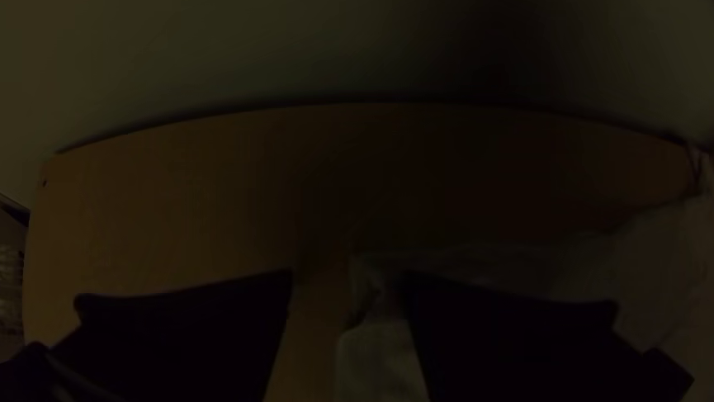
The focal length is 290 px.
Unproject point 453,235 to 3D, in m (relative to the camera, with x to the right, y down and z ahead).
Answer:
(0.045, 0.016, 0.127)

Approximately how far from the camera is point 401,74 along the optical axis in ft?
0.522

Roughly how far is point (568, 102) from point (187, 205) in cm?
27.1

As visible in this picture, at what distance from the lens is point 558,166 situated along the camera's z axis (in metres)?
0.139

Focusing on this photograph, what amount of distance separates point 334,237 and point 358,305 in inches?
1.34

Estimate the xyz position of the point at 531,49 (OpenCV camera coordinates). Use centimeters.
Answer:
(10.8, -9.3, 13.3)

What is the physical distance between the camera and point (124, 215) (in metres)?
0.131

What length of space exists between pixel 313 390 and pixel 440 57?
7.27 inches

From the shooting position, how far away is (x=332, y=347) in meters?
0.108

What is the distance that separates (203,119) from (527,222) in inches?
7.55

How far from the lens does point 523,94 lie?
172mm

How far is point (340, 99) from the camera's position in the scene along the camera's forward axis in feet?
0.578

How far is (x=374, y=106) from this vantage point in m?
0.151

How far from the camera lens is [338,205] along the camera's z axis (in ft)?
0.434

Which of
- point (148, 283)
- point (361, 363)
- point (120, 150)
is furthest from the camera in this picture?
point (120, 150)

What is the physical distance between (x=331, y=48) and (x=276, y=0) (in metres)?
0.042

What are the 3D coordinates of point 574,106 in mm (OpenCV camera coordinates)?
(176, -76, 170)

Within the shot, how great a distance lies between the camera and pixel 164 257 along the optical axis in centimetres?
12.4

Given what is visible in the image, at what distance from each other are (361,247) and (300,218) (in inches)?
1.23

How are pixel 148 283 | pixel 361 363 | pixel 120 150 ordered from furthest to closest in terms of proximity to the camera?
pixel 120 150, pixel 148 283, pixel 361 363

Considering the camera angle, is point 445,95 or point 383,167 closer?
point 383,167

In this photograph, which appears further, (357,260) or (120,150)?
(120,150)

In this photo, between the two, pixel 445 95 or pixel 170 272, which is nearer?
pixel 170 272
